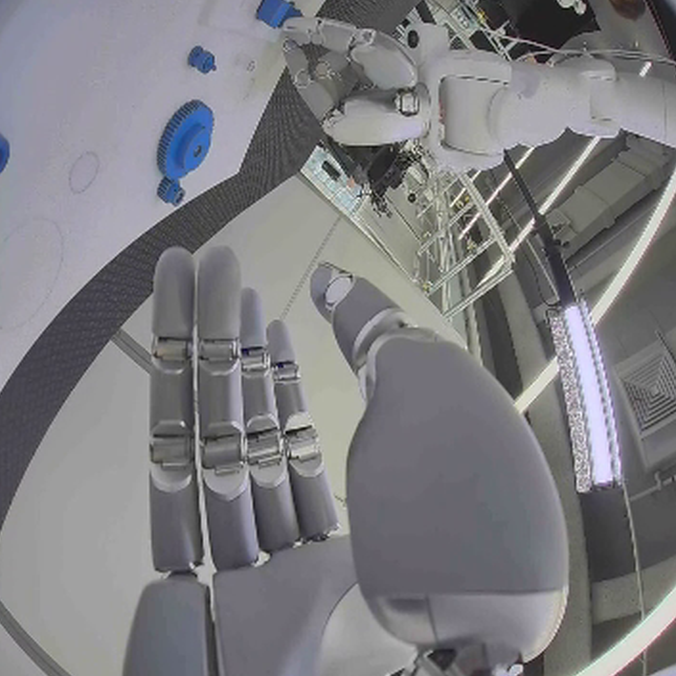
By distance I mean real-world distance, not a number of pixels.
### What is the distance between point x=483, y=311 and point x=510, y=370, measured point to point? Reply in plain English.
Roughly 2.1 feet.

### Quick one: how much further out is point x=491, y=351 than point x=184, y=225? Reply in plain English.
Roughly 5.9 feet farther from the camera.

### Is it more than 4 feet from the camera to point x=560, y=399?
yes

